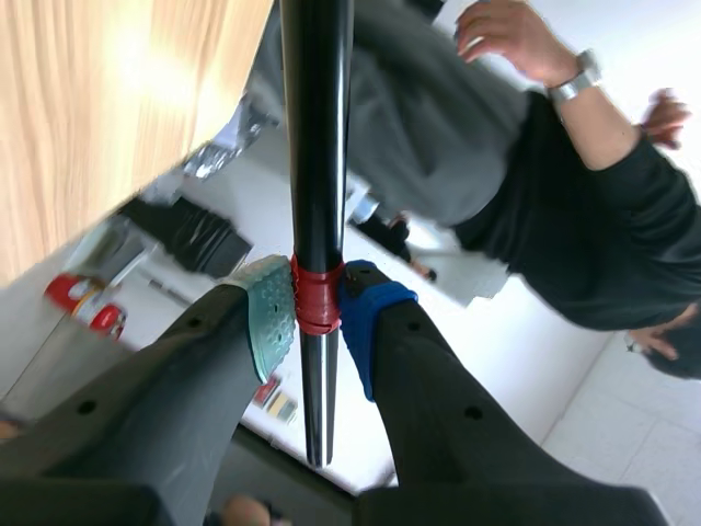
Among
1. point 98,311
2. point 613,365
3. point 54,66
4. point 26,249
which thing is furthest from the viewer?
point 613,365

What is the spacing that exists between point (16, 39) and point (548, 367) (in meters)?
2.70

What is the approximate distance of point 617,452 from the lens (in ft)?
6.18

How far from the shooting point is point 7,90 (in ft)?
0.60

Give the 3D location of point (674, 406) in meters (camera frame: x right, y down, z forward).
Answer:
(1.334, 0.613, 1.780)

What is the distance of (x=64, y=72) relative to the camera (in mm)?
205

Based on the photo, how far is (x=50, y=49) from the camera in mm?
191

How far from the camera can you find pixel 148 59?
0.844 feet

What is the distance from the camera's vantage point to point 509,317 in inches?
96.12

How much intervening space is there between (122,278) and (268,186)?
33.90 inches

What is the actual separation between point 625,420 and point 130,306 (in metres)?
2.43

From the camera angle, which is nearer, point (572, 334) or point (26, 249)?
point (26, 249)

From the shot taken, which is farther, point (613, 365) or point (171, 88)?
point (613, 365)

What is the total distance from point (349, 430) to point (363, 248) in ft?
3.26

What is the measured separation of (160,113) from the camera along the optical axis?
0.31 metres

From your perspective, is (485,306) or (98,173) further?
(485,306)

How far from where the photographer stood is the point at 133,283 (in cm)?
212.9

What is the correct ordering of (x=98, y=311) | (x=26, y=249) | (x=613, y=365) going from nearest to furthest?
(x=26, y=249) < (x=98, y=311) < (x=613, y=365)

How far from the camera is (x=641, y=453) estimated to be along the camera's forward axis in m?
1.78

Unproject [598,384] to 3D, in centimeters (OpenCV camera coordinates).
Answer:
(127.9, 65.5, 225.1)

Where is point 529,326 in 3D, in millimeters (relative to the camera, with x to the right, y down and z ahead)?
(985, 375, 2447)

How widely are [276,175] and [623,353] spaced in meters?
2.04

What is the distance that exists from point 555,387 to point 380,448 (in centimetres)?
107.4
